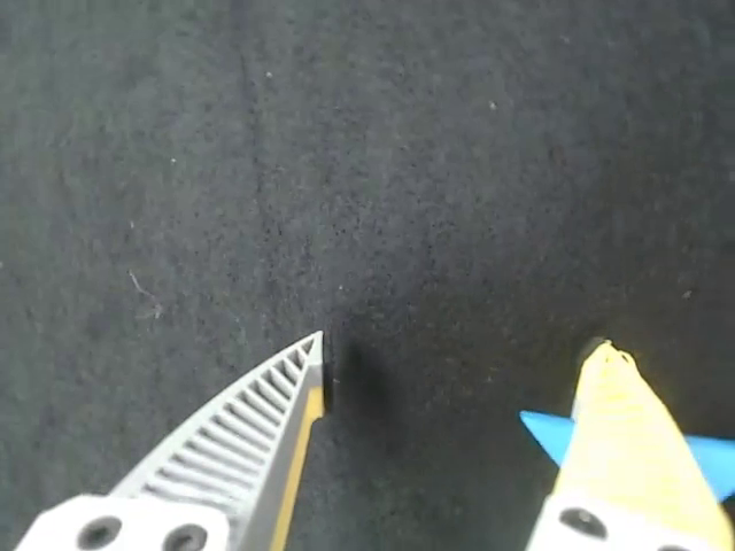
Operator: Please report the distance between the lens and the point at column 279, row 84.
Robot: Roughly 12.4 centimetres.
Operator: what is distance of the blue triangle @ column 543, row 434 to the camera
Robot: Depth: 10.9 centimetres.
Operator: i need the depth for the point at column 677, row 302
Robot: About 10.7 centimetres from the camera.
